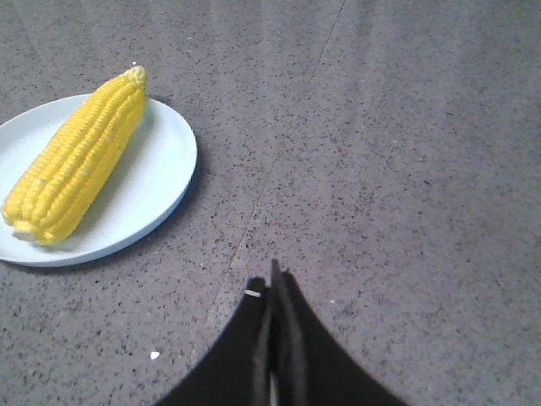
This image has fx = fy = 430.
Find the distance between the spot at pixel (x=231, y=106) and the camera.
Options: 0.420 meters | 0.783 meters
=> 0.420 meters
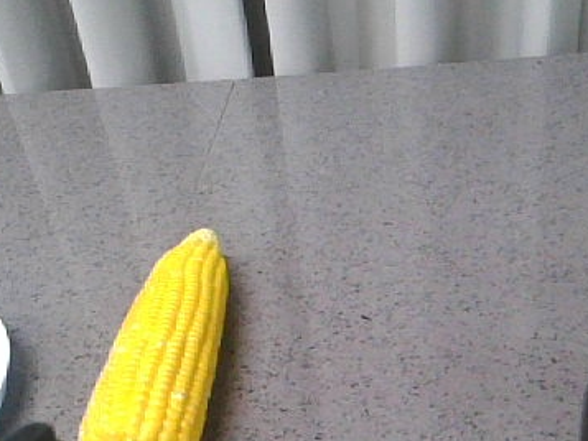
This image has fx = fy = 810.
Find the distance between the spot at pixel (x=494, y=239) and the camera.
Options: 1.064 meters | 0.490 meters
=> 0.490 meters
